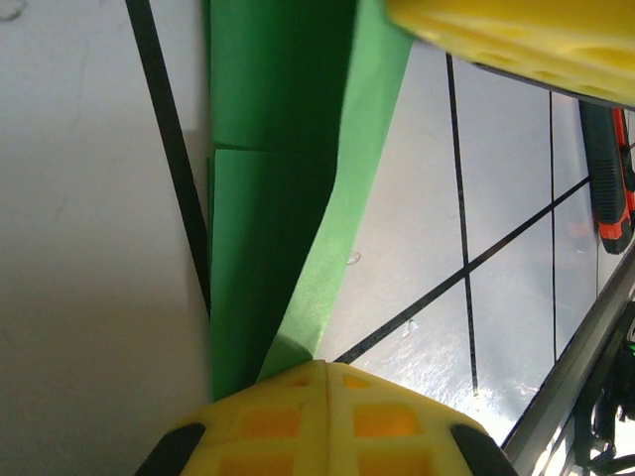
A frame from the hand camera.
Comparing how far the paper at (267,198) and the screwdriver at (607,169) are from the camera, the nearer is the paper.
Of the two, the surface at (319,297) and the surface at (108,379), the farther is the surface at (319,297).
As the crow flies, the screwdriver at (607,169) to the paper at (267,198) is 259 mm.
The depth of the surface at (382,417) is 72 mm.
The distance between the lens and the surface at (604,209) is 262 mm.
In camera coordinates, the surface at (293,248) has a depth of 83 mm.
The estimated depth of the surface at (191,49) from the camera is 70 mm.
